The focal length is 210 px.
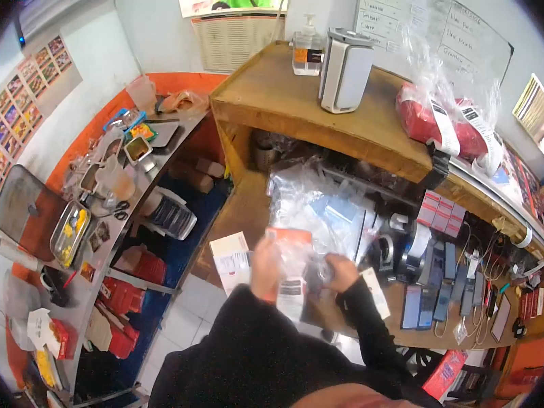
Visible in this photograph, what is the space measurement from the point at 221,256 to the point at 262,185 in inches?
13.27

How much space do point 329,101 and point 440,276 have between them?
2.601ft

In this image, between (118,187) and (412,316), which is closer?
(412,316)

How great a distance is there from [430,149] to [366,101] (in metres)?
0.206

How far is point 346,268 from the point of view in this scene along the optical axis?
402 millimetres

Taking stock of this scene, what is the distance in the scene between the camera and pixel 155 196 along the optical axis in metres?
1.333

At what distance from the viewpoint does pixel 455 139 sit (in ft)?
0.960

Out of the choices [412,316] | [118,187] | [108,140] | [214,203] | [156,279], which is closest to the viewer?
[412,316]

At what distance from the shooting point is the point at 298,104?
1.383 feet

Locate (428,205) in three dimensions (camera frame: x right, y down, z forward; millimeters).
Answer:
(596, 5, 632)

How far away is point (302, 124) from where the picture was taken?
0.409m

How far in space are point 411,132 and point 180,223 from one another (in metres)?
1.304

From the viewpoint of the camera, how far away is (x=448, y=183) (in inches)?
13.51

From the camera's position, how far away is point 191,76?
1214 mm

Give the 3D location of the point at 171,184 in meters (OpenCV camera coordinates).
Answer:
(-0.870, -0.172, 1.647)

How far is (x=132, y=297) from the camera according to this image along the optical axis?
3.789 feet

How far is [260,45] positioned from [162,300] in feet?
5.254

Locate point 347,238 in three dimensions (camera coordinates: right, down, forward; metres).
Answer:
(0.250, 0.112, 0.652)

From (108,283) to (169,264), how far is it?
584 mm

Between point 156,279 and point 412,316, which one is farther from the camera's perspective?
point 156,279

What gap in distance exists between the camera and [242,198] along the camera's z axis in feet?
2.518

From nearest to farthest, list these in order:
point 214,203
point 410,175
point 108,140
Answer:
1. point 410,175
2. point 108,140
3. point 214,203

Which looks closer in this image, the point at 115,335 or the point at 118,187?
the point at 118,187
